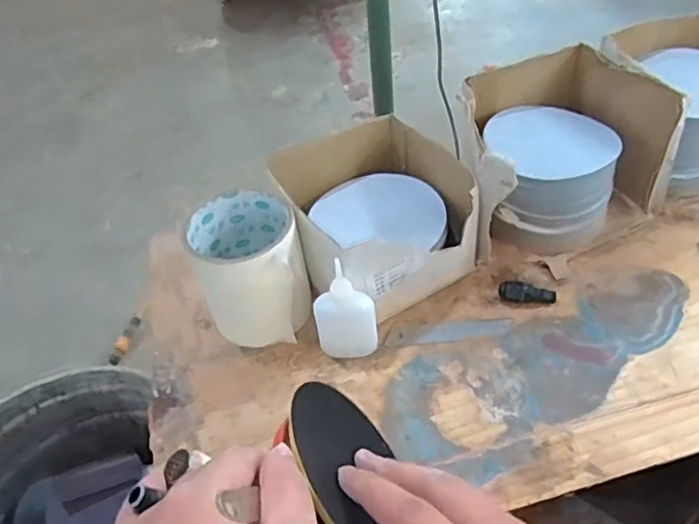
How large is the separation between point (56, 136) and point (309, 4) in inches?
41.26

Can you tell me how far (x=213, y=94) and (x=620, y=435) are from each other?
1586 millimetres

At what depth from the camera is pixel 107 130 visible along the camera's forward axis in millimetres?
1677

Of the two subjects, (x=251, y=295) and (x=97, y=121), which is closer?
(x=251, y=295)

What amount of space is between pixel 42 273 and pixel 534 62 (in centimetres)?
114.9

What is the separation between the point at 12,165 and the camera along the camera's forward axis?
5.167ft

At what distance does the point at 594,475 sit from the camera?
39.4 centimetres

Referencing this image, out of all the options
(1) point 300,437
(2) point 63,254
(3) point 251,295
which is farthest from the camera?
(2) point 63,254

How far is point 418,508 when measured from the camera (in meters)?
0.29

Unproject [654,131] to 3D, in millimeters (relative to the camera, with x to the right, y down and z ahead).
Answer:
(270, -115, 515)

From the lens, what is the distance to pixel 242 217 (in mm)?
498

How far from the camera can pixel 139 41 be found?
2076mm

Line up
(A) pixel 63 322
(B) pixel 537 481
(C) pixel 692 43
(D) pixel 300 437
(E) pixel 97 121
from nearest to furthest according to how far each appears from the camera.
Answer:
(D) pixel 300 437 < (B) pixel 537 481 < (C) pixel 692 43 < (A) pixel 63 322 < (E) pixel 97 121

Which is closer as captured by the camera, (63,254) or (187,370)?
(187,370)

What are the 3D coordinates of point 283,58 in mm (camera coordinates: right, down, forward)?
(-219, -685, 2001)

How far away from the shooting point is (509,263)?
531 millimetres

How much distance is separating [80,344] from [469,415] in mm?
938

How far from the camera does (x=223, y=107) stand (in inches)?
66.46

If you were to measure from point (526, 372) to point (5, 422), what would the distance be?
1.923 ft

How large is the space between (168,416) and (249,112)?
1296 millimetres

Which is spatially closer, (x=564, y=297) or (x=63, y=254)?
(x=564, y=297)

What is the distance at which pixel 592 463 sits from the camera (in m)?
0.40

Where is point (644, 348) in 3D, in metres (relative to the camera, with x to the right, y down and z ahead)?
(0.232, 0.068, 0.458)
